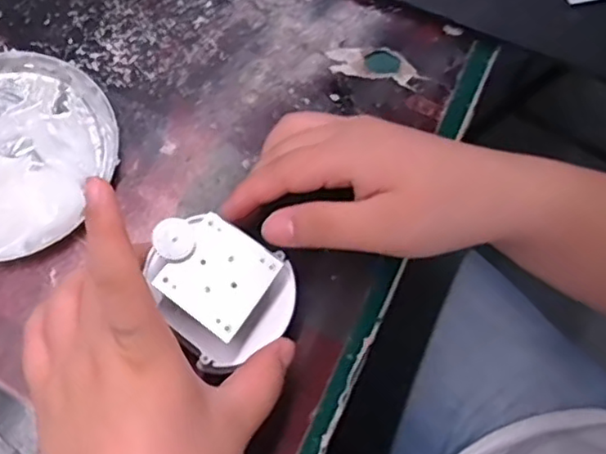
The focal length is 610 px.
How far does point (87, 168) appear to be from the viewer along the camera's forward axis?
1.073 feet

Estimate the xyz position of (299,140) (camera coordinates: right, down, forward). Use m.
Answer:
(-0.003, -0.042, 0.297)

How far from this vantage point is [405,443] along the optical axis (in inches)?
21.46

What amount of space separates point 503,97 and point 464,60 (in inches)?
27.43

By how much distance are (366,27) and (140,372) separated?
0.868 feet

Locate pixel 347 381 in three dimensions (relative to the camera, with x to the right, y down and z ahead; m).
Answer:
(0.018, 0.071, 0.318)

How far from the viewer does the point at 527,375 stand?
53.1cm

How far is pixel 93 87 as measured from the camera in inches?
13.30

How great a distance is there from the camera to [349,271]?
0.33 m

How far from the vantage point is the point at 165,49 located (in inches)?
14.43

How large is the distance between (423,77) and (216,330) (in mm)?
209

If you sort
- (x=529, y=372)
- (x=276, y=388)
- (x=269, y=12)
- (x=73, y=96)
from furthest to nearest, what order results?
(x=529, y=372) > (x=269, y=12) > (x=73, y=96) > (x=276, y=388)

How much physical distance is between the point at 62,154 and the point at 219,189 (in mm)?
91

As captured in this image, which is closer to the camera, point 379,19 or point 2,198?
point 2,198

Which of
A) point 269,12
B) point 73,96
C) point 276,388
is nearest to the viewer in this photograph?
point 276,388

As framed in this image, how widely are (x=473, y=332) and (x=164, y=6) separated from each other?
362 millimetres

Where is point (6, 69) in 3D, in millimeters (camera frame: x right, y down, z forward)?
(-182, -96, 341)

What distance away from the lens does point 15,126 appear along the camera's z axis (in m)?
0.33

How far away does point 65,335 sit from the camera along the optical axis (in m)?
0.24

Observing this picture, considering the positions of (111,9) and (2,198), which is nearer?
(2,198)

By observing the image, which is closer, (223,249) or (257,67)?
(223,249)

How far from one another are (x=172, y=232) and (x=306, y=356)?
0.10 metres

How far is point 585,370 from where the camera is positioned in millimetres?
539
